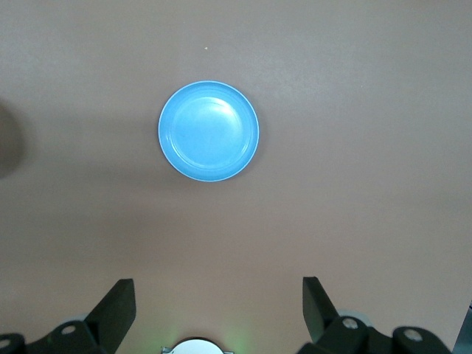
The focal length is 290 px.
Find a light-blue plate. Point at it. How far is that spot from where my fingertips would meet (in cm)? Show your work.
Where the fingertips would meet: pixel (219, 282), depth ≈ 16.4 cm
Light-blue plate: pixel (209, 125), depth ≈ 56.9 cm
Ahead = object depth − fingertip depth = 56.9 − 16.4 = 40.5 cm
Right of the fingertips ≈ -4.7 cm
Down from the fingertips ≈ -16.4 cm
Total distance = √(ahead² + right² + down²) = √(40.5² + (-4.7)² + (-16.4)²) = 43.9 cm
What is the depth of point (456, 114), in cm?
57.7
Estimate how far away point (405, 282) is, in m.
0.687
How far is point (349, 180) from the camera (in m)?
0.612
